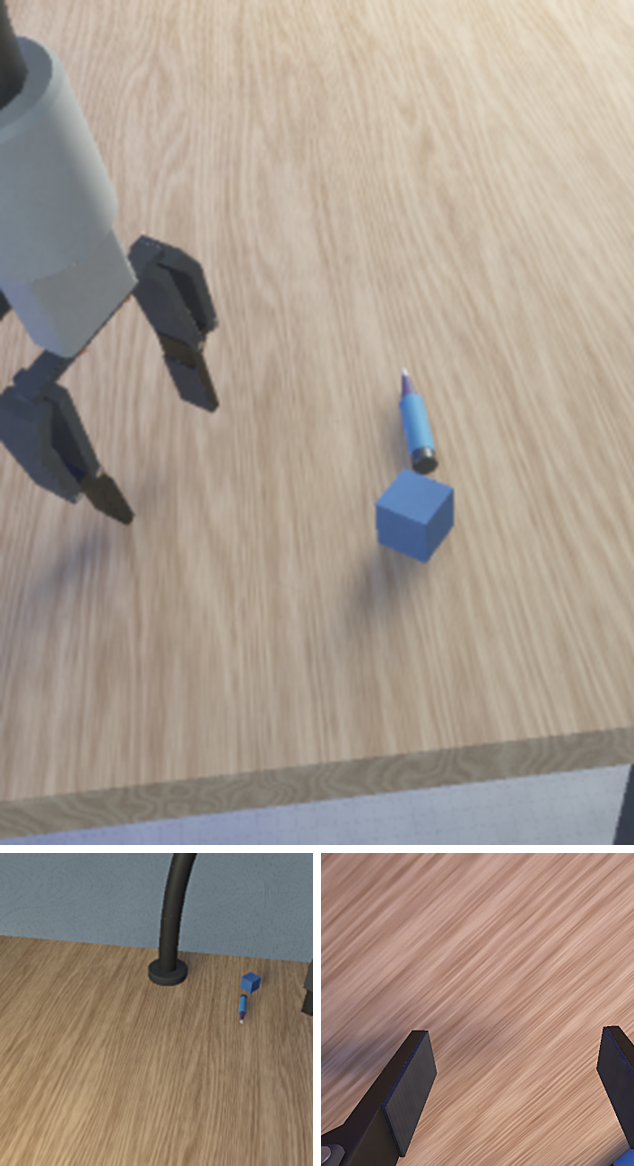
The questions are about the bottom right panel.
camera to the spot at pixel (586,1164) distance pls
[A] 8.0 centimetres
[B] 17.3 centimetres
B
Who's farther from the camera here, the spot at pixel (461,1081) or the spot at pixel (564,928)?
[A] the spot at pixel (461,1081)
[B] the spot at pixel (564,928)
A
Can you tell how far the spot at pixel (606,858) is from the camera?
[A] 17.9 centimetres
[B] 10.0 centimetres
B
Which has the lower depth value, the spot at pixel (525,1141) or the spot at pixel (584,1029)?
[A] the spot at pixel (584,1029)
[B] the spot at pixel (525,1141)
A
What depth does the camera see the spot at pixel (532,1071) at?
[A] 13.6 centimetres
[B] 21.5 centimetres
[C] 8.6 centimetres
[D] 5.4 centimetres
A
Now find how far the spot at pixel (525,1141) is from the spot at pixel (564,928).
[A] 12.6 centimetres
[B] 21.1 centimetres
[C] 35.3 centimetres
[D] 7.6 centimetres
A
